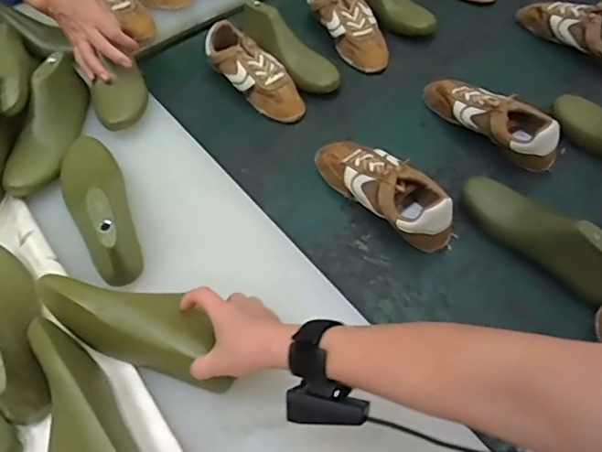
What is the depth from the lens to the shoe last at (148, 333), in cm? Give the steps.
Edge pixels: (37, 280), (230, 386)
Actual span parallel to the image plane ≈ 23.1 cm
Span in pixels = √((230 − 37)² + (386 − 280)²) = 220 px
Focal length ≈ 520 px
Depth = focal length × actual span / span in pixels = 520 × 23.1 / 220 = 54.6 cm
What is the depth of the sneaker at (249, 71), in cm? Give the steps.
Edge pixels: (210, 28), (301, 118)
Actual span parallel to the image plane ≈ 21.0 cm
Span in pixels = √((301 − 210)² + (118 − 28)²) = 128 px
Depth = focal length × actual span / span in pixels = 520 × 21.0 / 128 = 85.3 cm
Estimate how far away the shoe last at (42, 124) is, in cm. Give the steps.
Edge pixels: (66, 53), (22, 197)
Actual span parallel to the image plane ≈ 21.1 cm
Span in pixels = √((66 − 22)² + (197 − 53)²) = 151 px
Depth = focal length × actual span / span in pixels = 520 × 21.1 / 151 = 72.7 cm
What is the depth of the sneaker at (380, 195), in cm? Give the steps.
Edge pixels: (323, 146), (451, 238)
Actual span parallel to the image plane ≈ 21.5 cm
Span in pixels = √((451 − 323)² + (238 − 146)²) = 158 px
Depth = focal length × actual span / span in pixels = 520 × 21.5 / 158 = 70.8 cm
